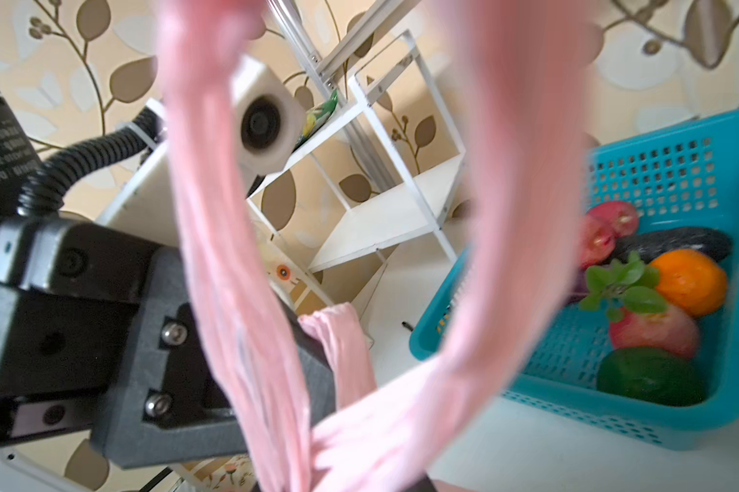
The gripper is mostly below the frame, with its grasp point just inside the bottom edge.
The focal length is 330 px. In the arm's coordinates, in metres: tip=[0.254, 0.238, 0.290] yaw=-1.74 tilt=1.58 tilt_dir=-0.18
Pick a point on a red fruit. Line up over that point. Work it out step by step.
Red fruit: at (667, 330)
Where the gripper would land: below the image
Offset right in the image ≈ 0.192 m
Offset up in the image ≈ 0.168 m
Image right, in the arm's axes = (cos(yaw), sin(yaw)) = (cos(-1.74), sin(-1.74)) = (-0.168, -0.986)
Image up, in the arm's axes = (-sin(yaw), cos(yaw)) = (0.986, -0.168)
Move = offset right · image right + offset up · image up = 0.192 · (-0.168, -0.986) + 0.168 · (0.986, -0.168) = (0.133, -0.218) m
New position = tip + move = (0.254, 0.238) + (0.133, -0.218) = (0.387, 0.020) m
Length of the move = √(0.133² + (-0.218)²) = 0.255 m
Lined up already (within 0.02 m)? 0.255 ≥ 0.02, so no
